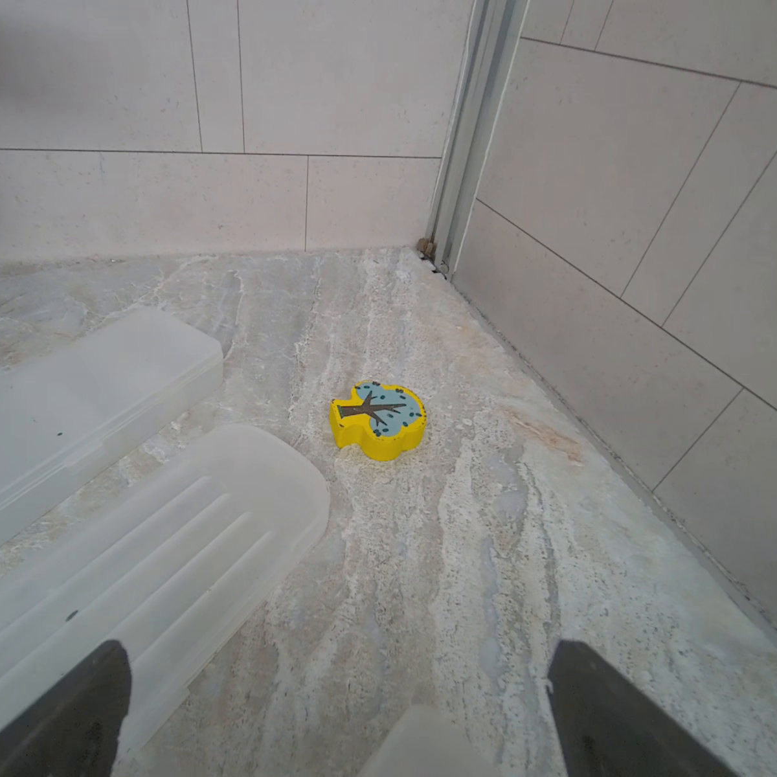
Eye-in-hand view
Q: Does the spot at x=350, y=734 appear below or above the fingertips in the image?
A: In the image, the spot at x=350, y=734 is below the fingertips.
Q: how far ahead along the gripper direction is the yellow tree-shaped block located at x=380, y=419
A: Roughly 16.2 cm.
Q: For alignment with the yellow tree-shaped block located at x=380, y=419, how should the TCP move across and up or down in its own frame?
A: It's 2.1 cm to the right and 3.4 cm down in the gripper's frame.
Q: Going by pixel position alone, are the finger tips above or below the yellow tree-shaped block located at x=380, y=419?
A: In the frame, the finger tips are below the yellow tree-shaped block located at x=380, y=419.
